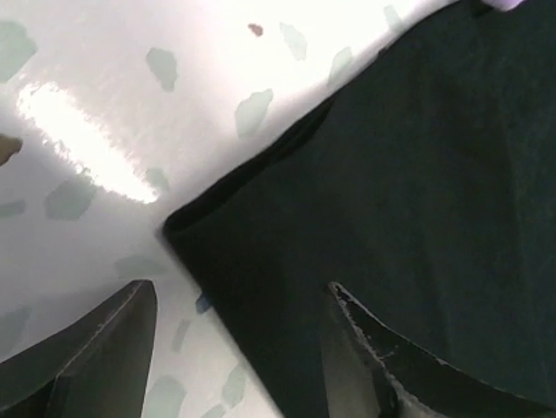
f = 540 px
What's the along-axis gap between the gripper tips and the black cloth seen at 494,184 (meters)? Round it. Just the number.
0.08
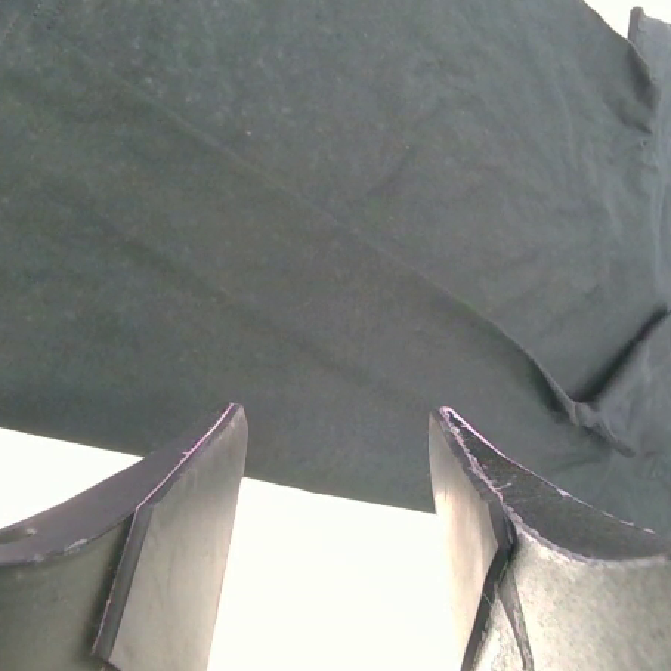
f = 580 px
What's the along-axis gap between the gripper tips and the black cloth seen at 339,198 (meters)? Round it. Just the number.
0.16
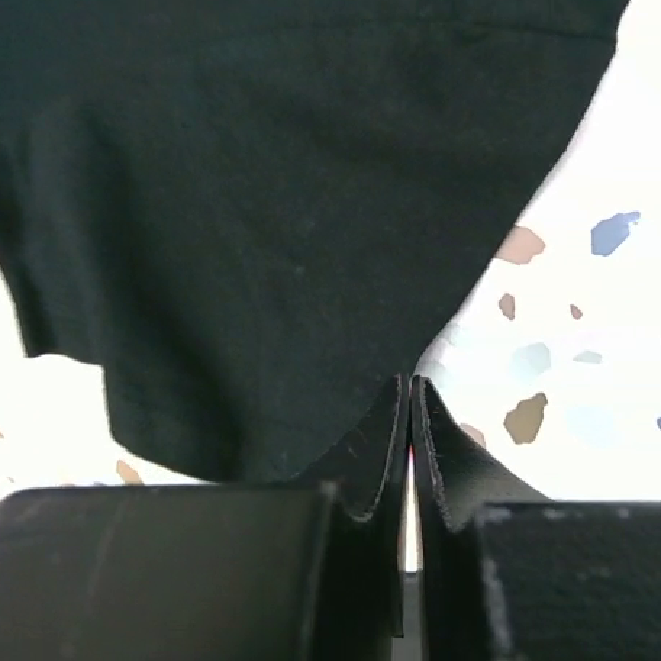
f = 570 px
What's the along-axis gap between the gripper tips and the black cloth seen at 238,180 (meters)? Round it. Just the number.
0.07
